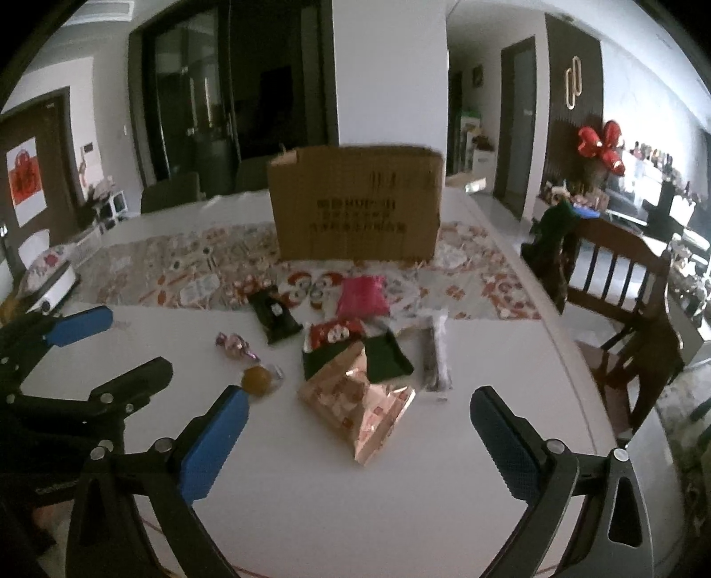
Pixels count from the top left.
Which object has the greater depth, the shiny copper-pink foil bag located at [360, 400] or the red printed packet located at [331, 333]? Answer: The red printed packet.
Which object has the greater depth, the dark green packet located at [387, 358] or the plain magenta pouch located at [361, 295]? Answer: The plain magenta pouch.
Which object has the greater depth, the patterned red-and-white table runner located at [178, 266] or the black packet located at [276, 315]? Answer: The patterned red-and-white table runner.
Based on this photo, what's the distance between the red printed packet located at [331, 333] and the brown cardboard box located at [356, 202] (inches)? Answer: Close to 7.0 inches.
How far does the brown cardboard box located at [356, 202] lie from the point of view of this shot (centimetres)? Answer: Depth: 33.4 centimetres.
